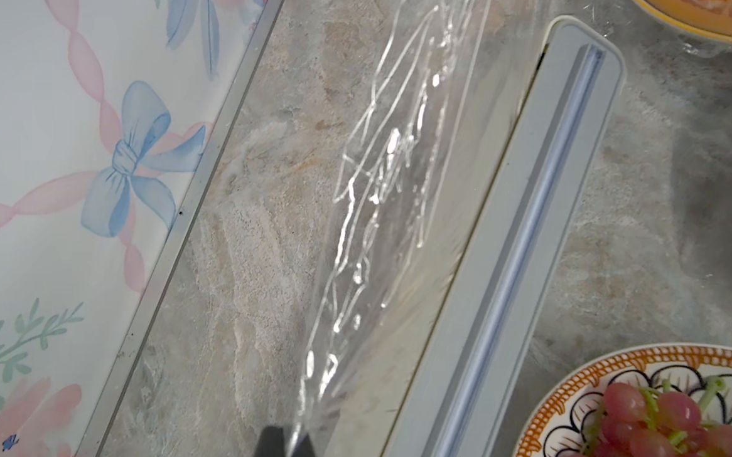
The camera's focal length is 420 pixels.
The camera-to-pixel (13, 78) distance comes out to 25.5cm.
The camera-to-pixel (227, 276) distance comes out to 38.2cm.
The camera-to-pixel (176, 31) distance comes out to 39.4cm.
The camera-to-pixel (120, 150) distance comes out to 35.3cm.
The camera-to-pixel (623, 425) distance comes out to 27.3cm.
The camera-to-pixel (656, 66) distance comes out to 38.5cm.
